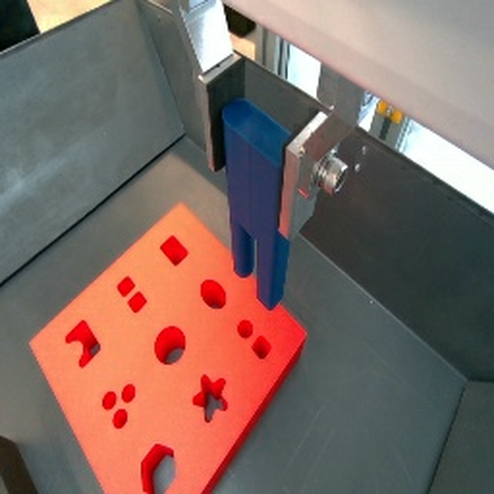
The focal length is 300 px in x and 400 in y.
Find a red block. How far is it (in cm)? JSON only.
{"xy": [137, 383], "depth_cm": 32.2}
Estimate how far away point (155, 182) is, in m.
0.527
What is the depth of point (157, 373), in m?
0.326
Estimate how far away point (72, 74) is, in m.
0.486
